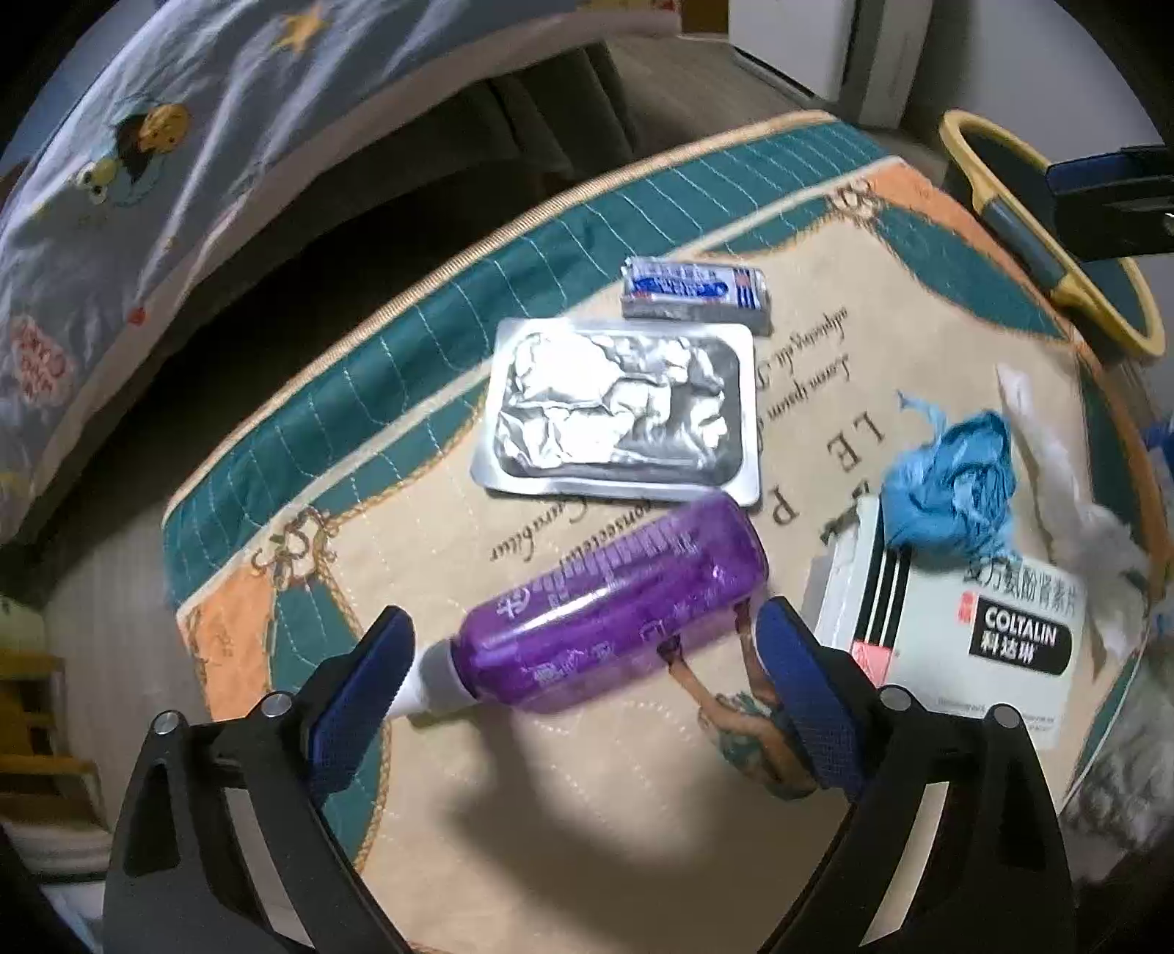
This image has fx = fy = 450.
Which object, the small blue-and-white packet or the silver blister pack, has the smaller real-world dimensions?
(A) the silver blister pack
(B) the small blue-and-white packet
(B) the small blue-and-white packet

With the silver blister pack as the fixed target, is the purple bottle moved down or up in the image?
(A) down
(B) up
(B) up

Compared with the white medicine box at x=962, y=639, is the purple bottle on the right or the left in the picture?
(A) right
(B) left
(B) left

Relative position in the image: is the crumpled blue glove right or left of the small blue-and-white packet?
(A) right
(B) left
(A) right

